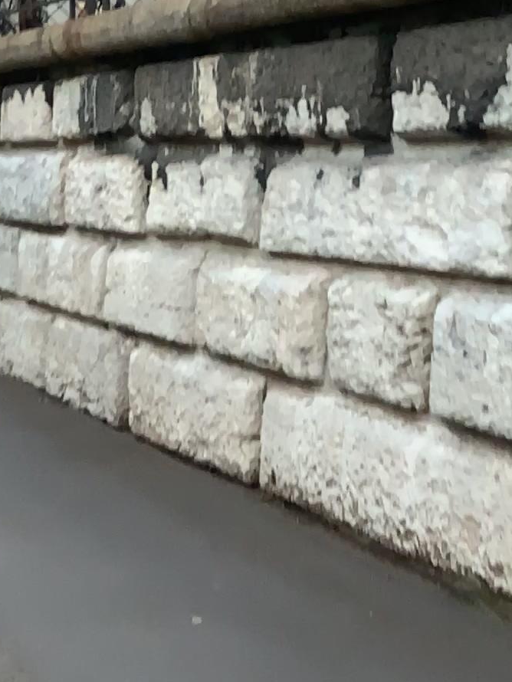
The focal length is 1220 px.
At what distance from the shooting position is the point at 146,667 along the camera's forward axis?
10.9 feet

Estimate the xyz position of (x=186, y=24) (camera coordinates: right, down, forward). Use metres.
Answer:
(-0.28, -1.29, 4.93)

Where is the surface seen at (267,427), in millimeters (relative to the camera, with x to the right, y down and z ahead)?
(41, 325, 4653)

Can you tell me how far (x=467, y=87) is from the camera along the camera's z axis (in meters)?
3.72

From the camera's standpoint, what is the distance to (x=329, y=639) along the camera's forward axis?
3512 millimetres

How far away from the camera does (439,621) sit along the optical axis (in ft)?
11.9

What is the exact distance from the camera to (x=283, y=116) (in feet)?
14.9

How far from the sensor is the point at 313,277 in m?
4.43

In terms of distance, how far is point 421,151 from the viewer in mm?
3916

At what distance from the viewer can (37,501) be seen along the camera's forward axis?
4.66 meters

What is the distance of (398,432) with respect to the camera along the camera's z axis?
4.03 m
